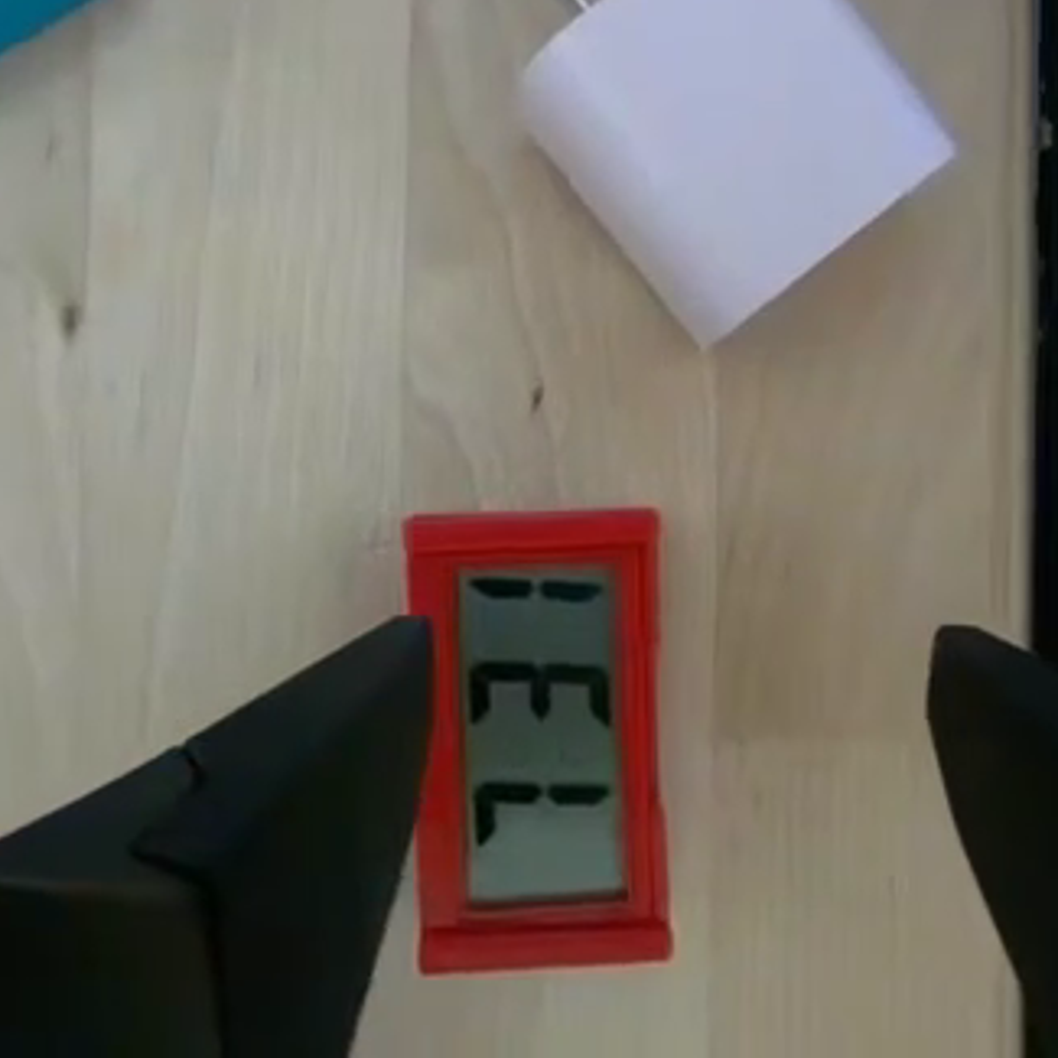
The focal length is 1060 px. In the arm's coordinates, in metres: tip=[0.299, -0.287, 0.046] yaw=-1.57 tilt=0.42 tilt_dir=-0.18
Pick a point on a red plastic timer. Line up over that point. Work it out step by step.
Red plastic timer: at (542, 740)
Going straight down, the gripper lands at: (631, 636)
Offset right in the image ≈ -0.012 m
Offset up in the image ≈ -0.014 m
Image right, in the arm's axes = (cos(yaw), sin(yaw)) = (cos(-1.57), sin(-1.57)) = (0.001, -1.000)
Image up, in the arm's axes = (-sin(yaw), cos(yaw)) = (1.000, 0.001)
Move = offset right × image right + offset up × image up = -0.012 × (0.001, -1.000) + (-0.014) × (1.000, 0.001) = (-0.014, 0.012) m
Target = tip + move = (0.299, -0.287) + (-0.014, 0.012) = (0.285, -0.275) m
Distance to move = √((-0.014)² + 0.012²) = 0.018 m
Already lined up (within 0.02 m)? 0.018 < 0.02, so yes
